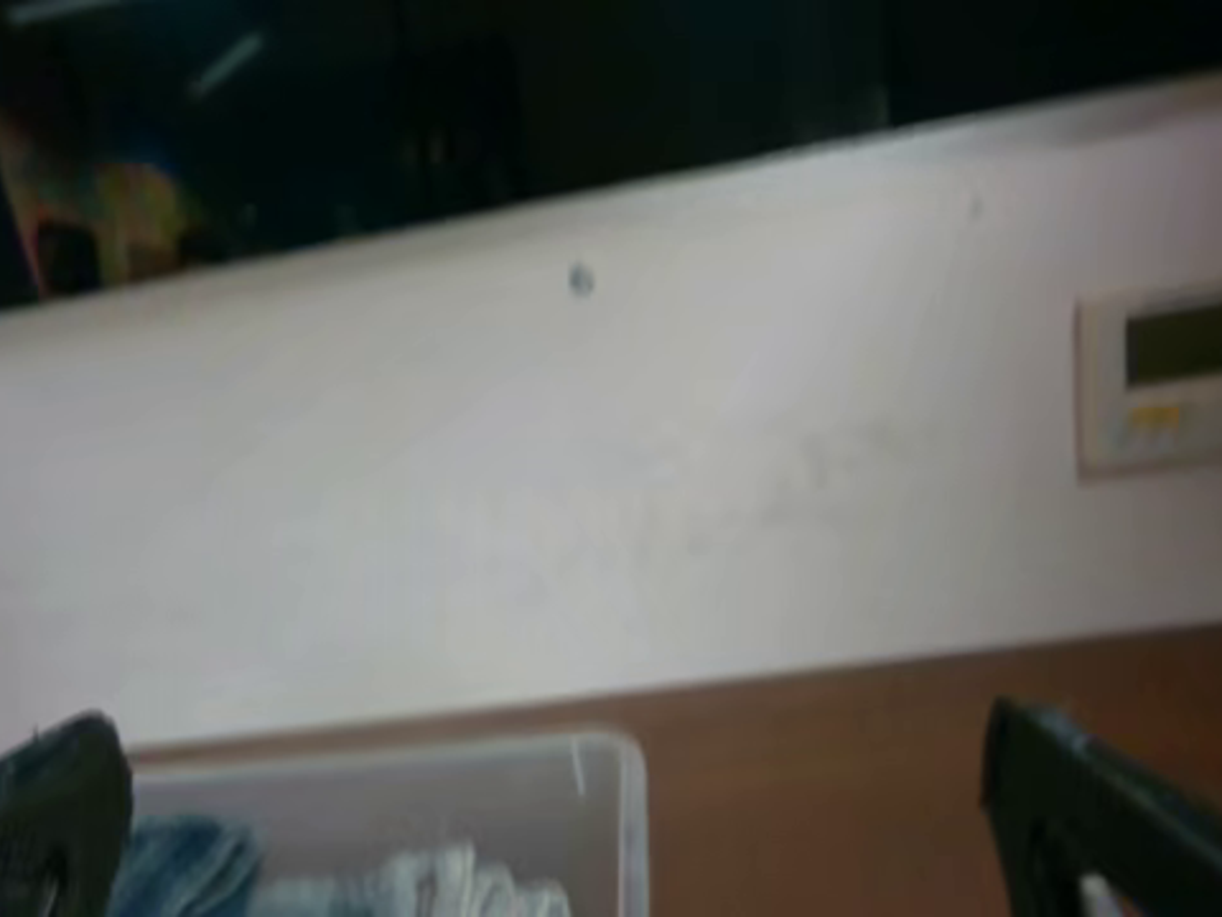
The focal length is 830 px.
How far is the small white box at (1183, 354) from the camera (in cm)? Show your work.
Real size ≈ 12.1 cm
Opposite edges: (1174, 292), (1199, 460)
Size in pixels = √((1199 - 1174)² + (460 - 292)²) = 170 px
Distance = focal length × real size / size in pixels = 830 × 12.1 / 170 = 59.1 cm
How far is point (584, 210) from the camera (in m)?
0.59
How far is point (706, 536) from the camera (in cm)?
64.0
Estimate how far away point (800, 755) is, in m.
0.56
